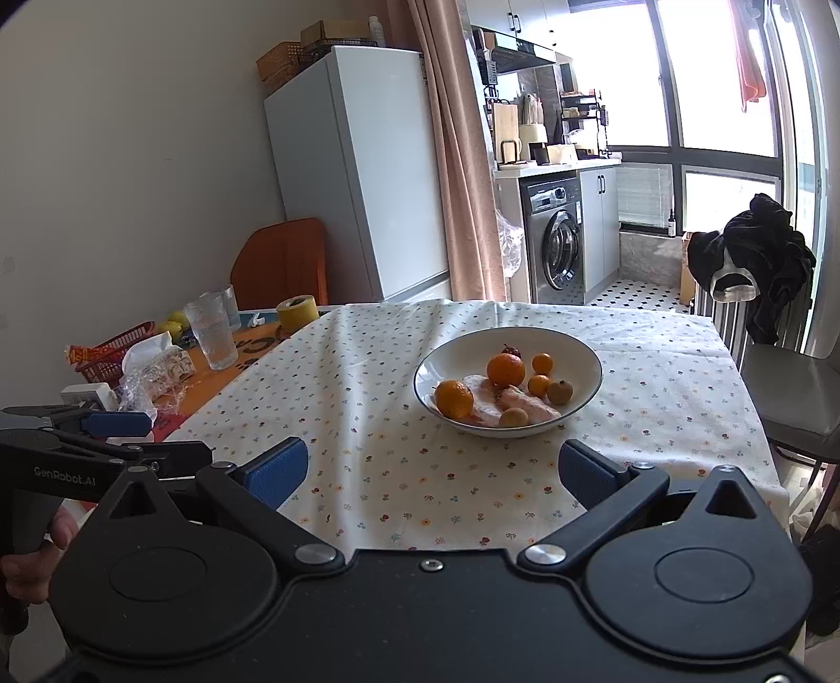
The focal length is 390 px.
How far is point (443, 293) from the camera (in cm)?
143.0
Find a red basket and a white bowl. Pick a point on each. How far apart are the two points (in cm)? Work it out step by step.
Red basket: at (106, 368), depth ≈ 59.2 cm
White bowl: at (462, 356), depth ≈ 48.0 cm
Difference in the image plane ≈ 70.0 cm
Depth difference = 59.2 - 48.0 = 11.2 cm
Straight-line distance = √(difference in the image plane² + depth difference²) = √(70.0² + 11.2²) = 70.9 cm
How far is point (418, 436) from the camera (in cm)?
39.4
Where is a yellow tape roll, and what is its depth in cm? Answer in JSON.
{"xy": [295, 311], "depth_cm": 70.4}
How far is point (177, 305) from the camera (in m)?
1.212
